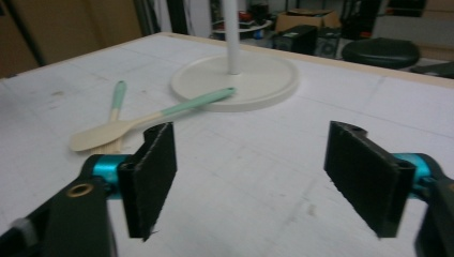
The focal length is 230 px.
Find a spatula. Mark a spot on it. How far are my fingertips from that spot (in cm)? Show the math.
Where the fingertips would meet: at (245, 141), depth ≈ 11.2 cm
Spatula: at (103, 134), depth ≈ 27.0 cm
Ahead = object depth - fingertip depth = 27.0 - 11.2 = 15.8 cm
Right of the fingertips ≈ -15.3 cm
Down from the fingertips ≈ 0.1 cm
Straight-line distance = sqrt(ahead^2 + right^2 + down^2) = sqrt(15.8^2 + (-15.3)^2 + 0.1^2) = 22.0 cm
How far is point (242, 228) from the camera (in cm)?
17.2
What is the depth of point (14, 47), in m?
1.488
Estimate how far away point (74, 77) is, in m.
0.452
